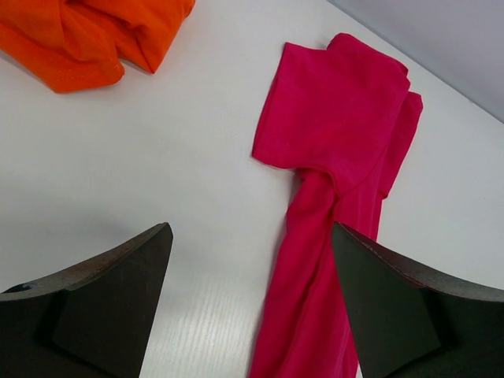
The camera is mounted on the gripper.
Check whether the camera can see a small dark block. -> no
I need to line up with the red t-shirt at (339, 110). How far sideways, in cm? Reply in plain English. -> My estimate is 10.2 centimeters right.
